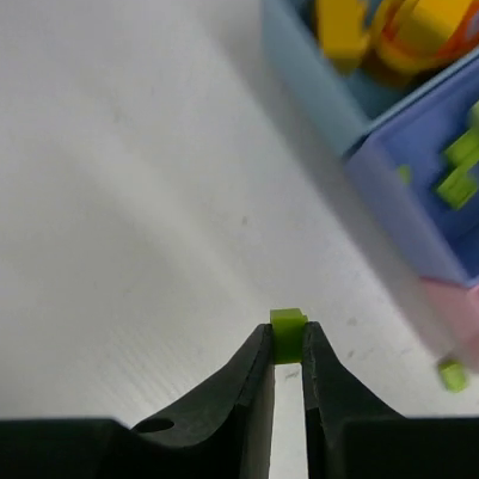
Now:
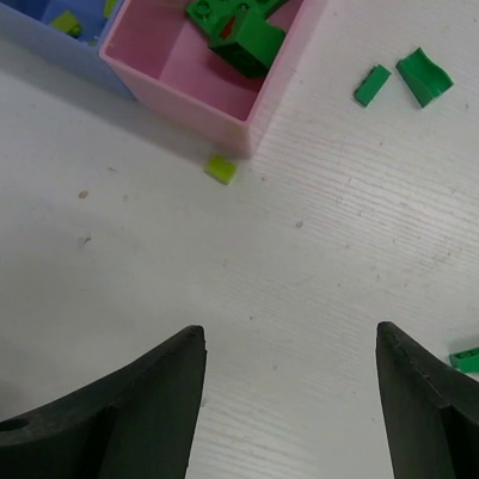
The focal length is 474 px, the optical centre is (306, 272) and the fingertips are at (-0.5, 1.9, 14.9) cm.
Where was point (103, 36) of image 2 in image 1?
out of view
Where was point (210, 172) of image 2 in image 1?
[441, 372]
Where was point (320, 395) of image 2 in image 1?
out of view
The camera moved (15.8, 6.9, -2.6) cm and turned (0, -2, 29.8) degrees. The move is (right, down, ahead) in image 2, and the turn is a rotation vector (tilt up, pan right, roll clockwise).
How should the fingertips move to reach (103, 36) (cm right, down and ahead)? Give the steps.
Match in image 1: out of view, so can't triangulate
Estimated depth ≈ 20.8 cm
Right of the camera ≈ -9.1 cm
Down from the camera ≈ -10.5 cm
Offset = (right, down, depth) - fingertips = (-9.1, -10.5, 20.8) - (-0.5, 1.9, 14.9) = (-8.6, -12.4, 5.9) cm
Between the fingers? no
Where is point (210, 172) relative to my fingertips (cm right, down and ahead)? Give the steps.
Match in image 1: (441, 372)
Lens distortion: small
Without the rotation = (441, 372) rotated by (0, 2, -29.8) degrees = (491, 288)
Shift in x = 491 - 210 = 281 px
Pixels from centre = 491 - 306 = 185 px
Depth = (focal length · move right - pixels from centre · move ahead) / shift = (474 · 15.8 - 185 · (-2.6)) / 281 = (7489.2 - (-481)) / 281 = 7970.2 / 281 = 28.4 cm
Right of the camera = (x - centre x) · depth / focal length = (210 - 306) · 28.4 / 474 = -5.8 cm
Down from the camera = (y - centre y) · depth / focal length = (172 - 272) · 28.4 / 474 = -6.0 cm
Offset = (right, down, depth) - fingertips = (-5.8, -6.0, 28.4) - (-0.5, 1.9, 14.9) = (-5.3, -7.9, 13.5) cm
Between the fingers? no
